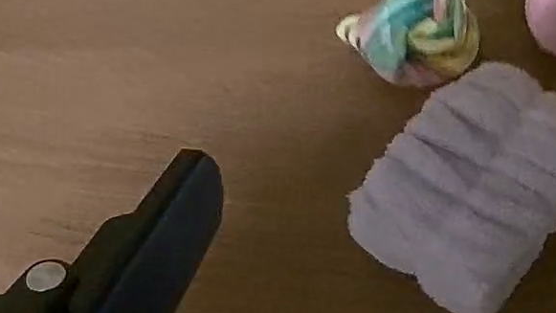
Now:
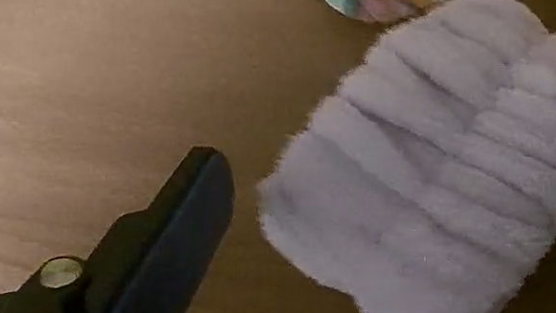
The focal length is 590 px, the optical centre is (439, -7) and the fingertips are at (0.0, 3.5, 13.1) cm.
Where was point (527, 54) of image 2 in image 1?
[531, 104]
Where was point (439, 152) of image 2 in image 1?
[476, 167]
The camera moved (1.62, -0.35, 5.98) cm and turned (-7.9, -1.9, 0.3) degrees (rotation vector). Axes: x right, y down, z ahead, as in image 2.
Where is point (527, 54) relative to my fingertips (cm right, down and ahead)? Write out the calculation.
Same point in image 1: (531, 104)
Lens distortion: too large to triangulate
Estimated depth ~ 12.3 cm
Right of the camera = (x - centre x) * depth / focal length = (527 - 439) * 12.3 / 590 = 1.8 cm
Down from the camera = (y - centre y) * depth / focal length = (54 - (-7)) * 12.3 / 590 = 1.3 cm
Offset = (right, down, depth) - fingertips = (1.8, 1.3, 12.3) - (0.0, 3.5, 13.1) = (1.8, -2.2, -0.8) cm
Between the fingers? no
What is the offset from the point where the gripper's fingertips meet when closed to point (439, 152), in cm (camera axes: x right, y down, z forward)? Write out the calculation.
Same point in image 1: (476, 167)
Lens distortion: small
With the camera's turn undone = (476, 167) rotated by (7.9, 1.9, -0.3) degrees = (495, 82)
Parallax in y = 82 - 152 = -70 px
Pixels from centre = 82 - (-7) = 89 px
Depth = (focal length * move down - pixels from centre * move ahead) / parallax = (590 * (-0.35) - 89 * 5.98) / (-70) = (-206.5 - 532.22) / (-70) = -738.72 / (-70) = 10.6 cm
Right of the camera = (x - centre x) * depth / focal length = (439 - 439) * 10.6 / 590 = 0.0 cm
Down from the camera = (y - centre y) * depth / focal length = (152 - (-7)) * 10.6 / 590 = 2.9 cm
Offset = (right, down, depth) - fingertips = (0.0, 2.9, 10.6) - (0.0, 3.5, 13.1) = (0.0, -0.6, -2.5) cm
Between the fingers? maybe
